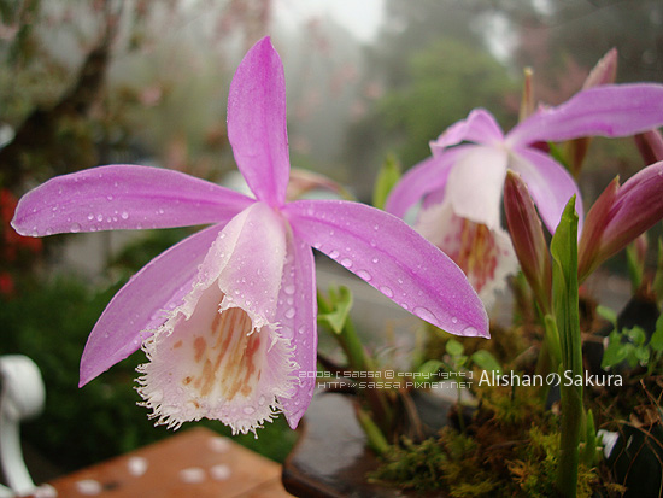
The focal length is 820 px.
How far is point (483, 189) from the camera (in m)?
0.173
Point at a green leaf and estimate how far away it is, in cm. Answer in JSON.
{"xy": [567, 343], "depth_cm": 14.4}
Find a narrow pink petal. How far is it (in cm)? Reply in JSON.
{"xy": [123, 201], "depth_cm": 15.3}
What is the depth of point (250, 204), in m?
0.160
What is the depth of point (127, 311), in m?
0.156
